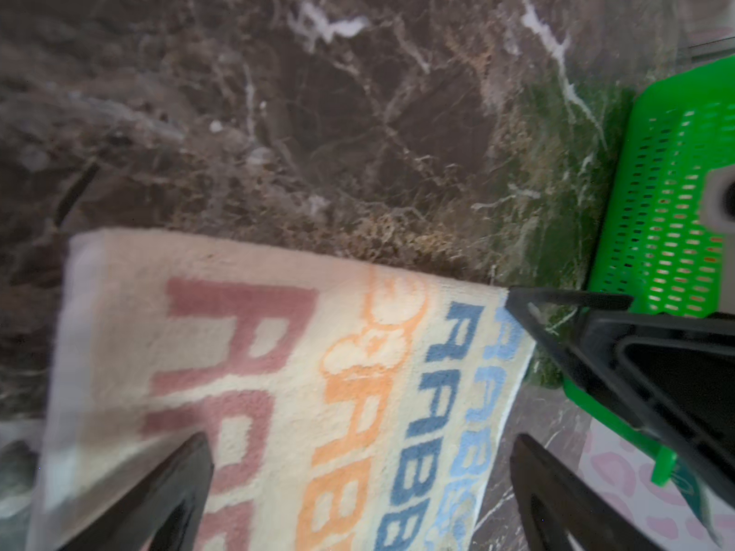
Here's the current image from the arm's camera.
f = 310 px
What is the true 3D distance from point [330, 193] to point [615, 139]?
31.7 cm
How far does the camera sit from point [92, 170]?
7.4 cm
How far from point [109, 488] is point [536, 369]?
32.0 cm
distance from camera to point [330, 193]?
11.7 cm
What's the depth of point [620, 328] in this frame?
12.0 cm
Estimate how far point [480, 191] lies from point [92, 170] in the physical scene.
17.0 cm
